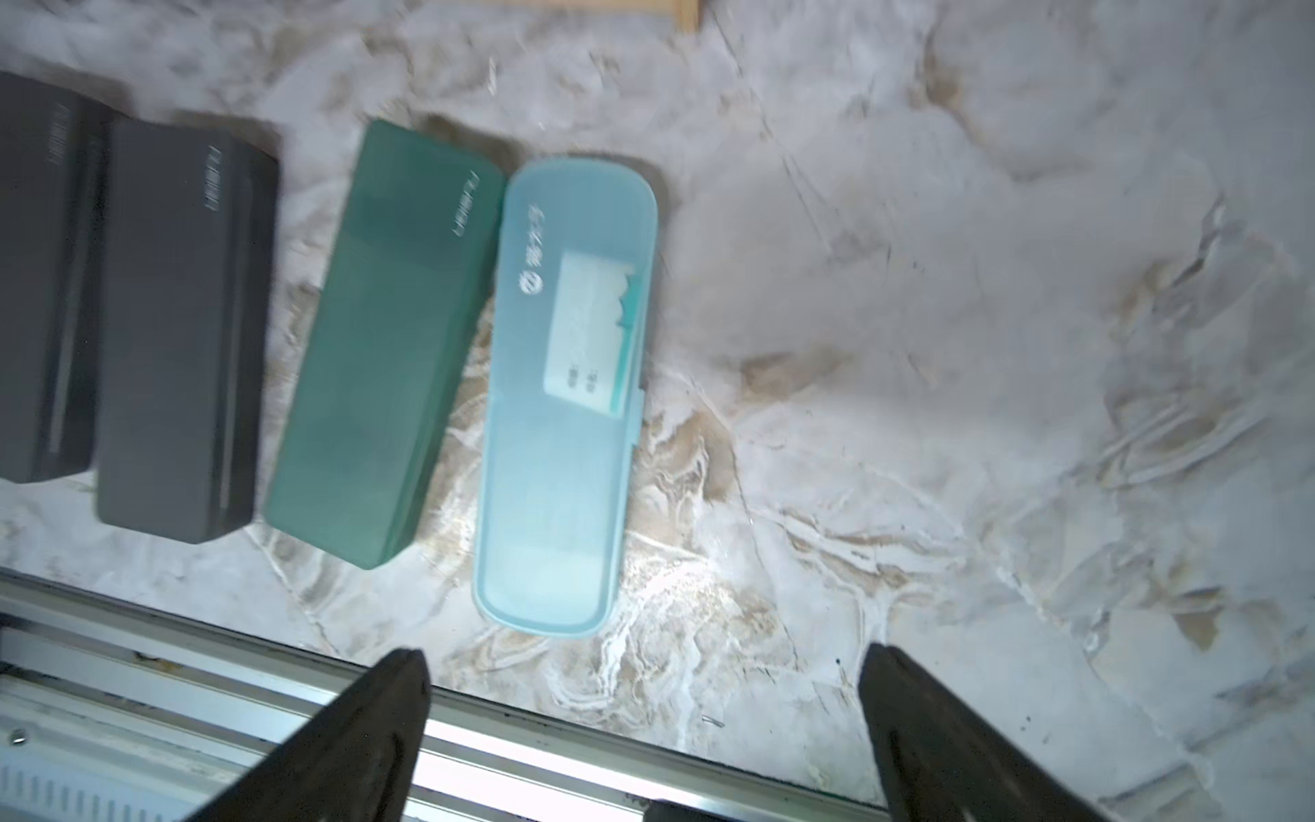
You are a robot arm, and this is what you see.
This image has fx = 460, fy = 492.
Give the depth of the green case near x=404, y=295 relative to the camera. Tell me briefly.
Around 8.6 inches.
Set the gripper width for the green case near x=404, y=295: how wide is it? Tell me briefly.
roughly 2.9 inches
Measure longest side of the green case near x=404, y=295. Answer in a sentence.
My estimate is 7.6 inches.
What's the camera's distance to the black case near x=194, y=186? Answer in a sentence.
It's about 8.8 inches away.
